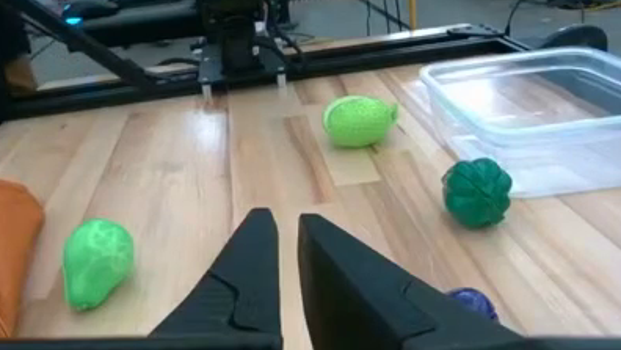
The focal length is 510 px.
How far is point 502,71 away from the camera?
21.03 inches

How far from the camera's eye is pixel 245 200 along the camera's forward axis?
0.457 metres

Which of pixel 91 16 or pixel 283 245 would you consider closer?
pixel 283 245

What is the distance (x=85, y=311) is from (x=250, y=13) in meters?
0.486

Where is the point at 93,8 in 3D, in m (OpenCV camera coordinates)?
(-0.457, -0.351, 1.003)

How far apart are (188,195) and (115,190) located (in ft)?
0.271

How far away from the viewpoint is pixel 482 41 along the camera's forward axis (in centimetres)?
77.0

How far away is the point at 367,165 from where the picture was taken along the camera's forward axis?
1.638ft

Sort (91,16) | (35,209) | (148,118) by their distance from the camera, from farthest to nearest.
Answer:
(91,16), (148,118), (35,209)

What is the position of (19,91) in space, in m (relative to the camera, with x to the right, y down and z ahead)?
(-0.455, -0.129, 0.733)

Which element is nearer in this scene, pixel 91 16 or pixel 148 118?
pixel 148 118

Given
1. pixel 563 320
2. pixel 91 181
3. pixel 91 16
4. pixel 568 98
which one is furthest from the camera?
pixel 91 16

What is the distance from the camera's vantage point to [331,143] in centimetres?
54.6

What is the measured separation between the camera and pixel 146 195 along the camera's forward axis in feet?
1.561

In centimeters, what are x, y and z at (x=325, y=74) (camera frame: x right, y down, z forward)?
(1.9, -14.6, 74.7)

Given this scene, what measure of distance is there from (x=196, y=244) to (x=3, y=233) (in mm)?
152

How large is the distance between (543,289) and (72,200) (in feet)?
1.311

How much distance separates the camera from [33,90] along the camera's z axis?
750mm

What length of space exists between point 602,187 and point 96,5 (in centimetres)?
95.9

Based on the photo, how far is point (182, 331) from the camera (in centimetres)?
6.0

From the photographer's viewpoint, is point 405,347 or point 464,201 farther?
point 464,201

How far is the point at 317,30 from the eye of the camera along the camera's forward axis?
139.35 inches

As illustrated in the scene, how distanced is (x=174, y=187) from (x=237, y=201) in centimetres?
7.2
